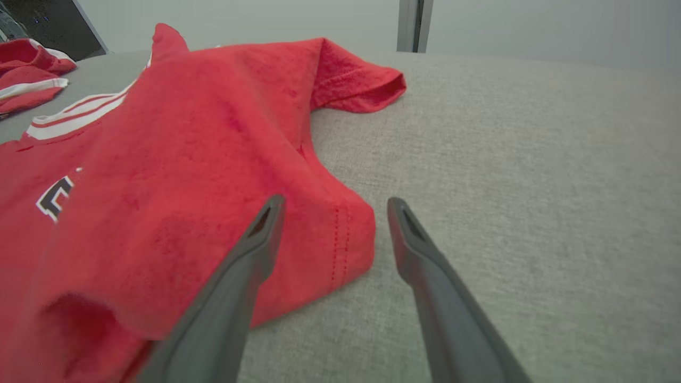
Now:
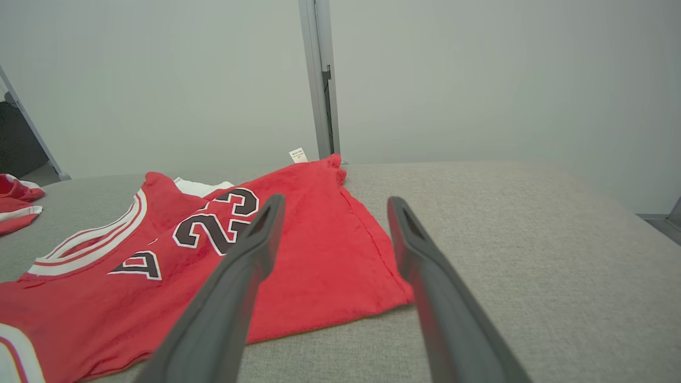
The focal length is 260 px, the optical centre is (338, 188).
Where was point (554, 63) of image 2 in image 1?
out of view
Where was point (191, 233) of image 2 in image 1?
hidden
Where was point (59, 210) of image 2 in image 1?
[85, 85]
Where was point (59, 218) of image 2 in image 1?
[82, 94]
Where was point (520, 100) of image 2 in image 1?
out of view
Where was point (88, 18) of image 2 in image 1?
out of view
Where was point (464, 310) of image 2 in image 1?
on the gripper
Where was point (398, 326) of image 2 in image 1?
[618, 359]
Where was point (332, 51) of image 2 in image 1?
out of view
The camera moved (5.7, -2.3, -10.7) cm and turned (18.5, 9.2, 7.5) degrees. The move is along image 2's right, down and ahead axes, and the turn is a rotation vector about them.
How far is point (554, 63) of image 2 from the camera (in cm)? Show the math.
Same point in image 1: out of view, so can't triangulate
Estimated depth ≈ 56.5 cm
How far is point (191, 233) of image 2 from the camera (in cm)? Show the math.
Same point in image 1: hidden, so can't triangulate
Estimated depth ≈ 25.7 cm
